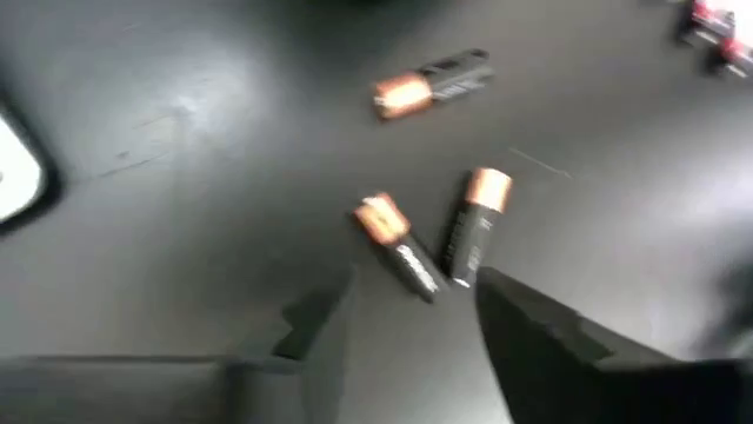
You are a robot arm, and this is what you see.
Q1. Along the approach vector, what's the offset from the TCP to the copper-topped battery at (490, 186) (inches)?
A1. It's 2.7 in.

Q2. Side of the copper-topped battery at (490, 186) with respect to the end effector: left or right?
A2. My answer: right.

